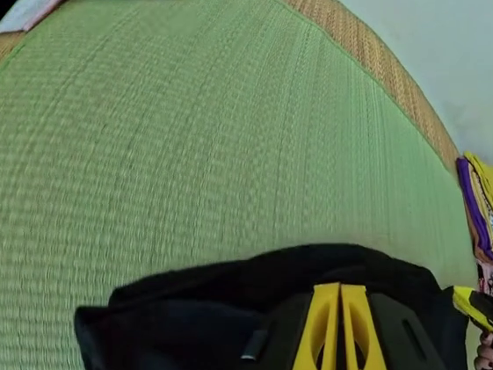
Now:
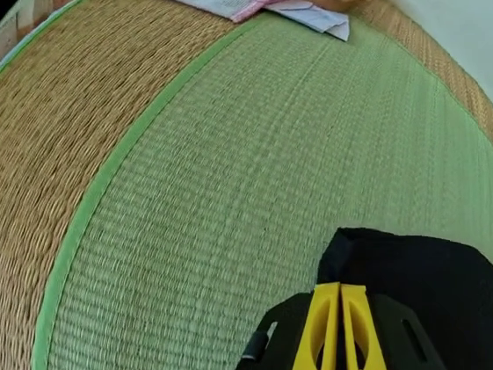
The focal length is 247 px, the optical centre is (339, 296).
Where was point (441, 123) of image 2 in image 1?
[312, 76]
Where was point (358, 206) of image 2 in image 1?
[145, 239]
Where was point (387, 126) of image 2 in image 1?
[210, 93]
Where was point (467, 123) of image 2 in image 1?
[355, 74]
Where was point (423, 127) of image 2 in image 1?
[278, 84]
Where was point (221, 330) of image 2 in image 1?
out of view
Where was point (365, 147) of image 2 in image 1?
[163, 135]
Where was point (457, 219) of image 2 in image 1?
[333, 201]
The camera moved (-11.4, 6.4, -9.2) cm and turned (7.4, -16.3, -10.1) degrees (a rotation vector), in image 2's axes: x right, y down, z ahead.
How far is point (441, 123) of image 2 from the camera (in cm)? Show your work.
Same point in image 1: (312, 76)
Lens distortion: too large to triangulate
Depth by eye ≈ 44.0 cm
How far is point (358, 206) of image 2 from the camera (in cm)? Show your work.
Same point in image 1: (145, 239)
Lens distortion: too large to triangulate
Depth by eye ≈ 28.4 cm
